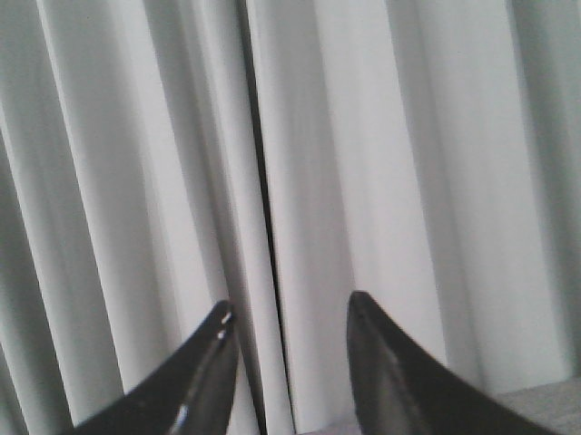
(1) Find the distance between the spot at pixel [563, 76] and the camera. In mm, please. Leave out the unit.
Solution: 645
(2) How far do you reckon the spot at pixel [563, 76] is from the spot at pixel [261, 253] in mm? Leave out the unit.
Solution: 501
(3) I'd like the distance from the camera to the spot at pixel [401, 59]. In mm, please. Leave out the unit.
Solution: 624
